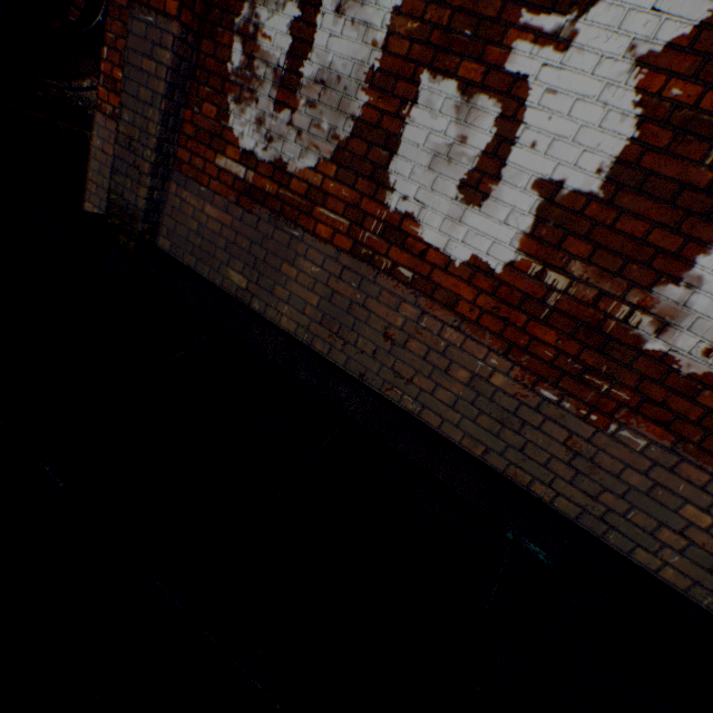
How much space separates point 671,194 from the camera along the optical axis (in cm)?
168

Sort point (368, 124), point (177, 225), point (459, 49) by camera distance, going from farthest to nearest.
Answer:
1. point (177, 225)
2. point (368, 124)
3. point (459, 49)

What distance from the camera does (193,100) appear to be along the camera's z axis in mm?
2678

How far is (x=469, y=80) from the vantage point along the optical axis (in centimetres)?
192

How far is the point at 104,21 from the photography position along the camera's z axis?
8.66m

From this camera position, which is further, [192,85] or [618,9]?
[192,85]

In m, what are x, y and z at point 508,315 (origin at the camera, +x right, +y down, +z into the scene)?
(0.88, -0.24, 2.07)

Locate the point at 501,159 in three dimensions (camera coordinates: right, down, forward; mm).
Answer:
(788, -1065, 1932)

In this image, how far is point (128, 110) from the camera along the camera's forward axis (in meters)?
2.71

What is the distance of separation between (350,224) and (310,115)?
2.45 feet

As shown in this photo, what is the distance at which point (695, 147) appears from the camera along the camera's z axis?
161 centimetres

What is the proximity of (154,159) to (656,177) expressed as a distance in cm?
323

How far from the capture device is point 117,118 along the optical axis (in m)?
2.89

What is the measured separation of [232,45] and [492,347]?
2695 millimetres

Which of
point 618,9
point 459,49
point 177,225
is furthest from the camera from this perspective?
point 177,225

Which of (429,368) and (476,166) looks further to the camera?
(429,368)

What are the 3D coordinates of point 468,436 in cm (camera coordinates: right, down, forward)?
(73, 52, 231)

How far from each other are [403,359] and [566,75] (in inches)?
66.8

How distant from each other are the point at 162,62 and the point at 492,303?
2.79 meters

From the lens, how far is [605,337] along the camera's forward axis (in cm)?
190

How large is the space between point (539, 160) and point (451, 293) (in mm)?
804

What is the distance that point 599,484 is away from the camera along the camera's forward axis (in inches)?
80.7

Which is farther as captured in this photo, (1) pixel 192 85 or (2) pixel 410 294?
(1) pixel 192 85
